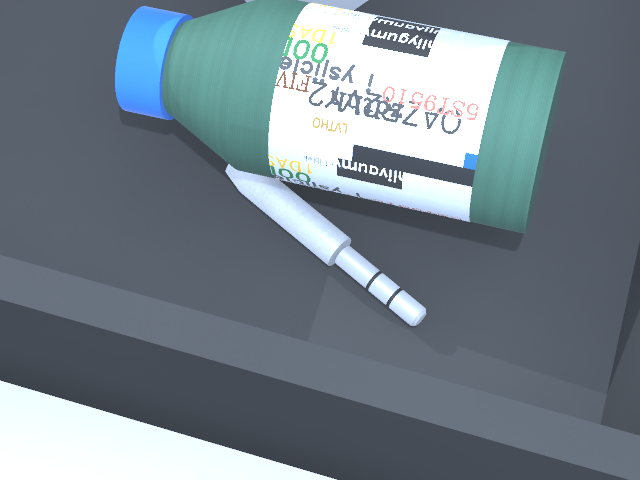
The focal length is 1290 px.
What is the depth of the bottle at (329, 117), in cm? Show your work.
Physical span ~ 4.8 cm
Opposite edges: (314, 187), (352, 10)
Span in pixels = sqrt((352 - 314)**2 + (187 - 10)**2) = 181 px
Distance from the camera = focal length * physical span / span in pixels = 1290 * 4.8 / 181 = 34.2 cm
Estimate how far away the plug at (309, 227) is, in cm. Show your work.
Physical span ~ 6.7 cm
Opposite edges: (241, 171), (421, 319)
Span in pixels = sqrt((421 - 241)**2 + (319 - 171)**2) = 233 px
Distance from the camera = focal length * physical span / span in pixels = 1290 * 6.7 / 233 = 37.1 cm
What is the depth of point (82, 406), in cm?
35.4
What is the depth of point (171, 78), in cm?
35.0
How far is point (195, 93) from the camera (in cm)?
34.5
